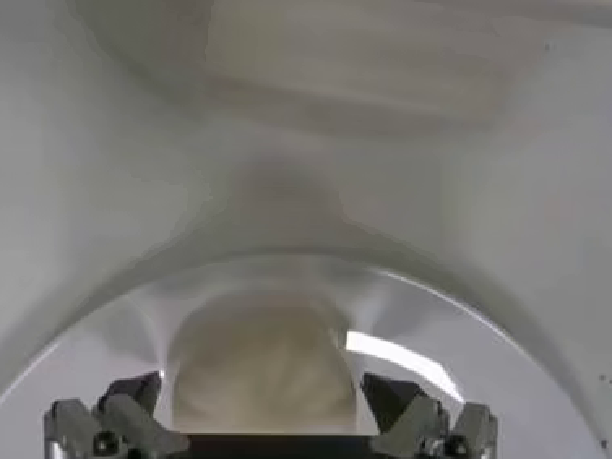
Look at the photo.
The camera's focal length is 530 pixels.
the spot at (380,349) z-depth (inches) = 9.9
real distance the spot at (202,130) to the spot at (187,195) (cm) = 3.3
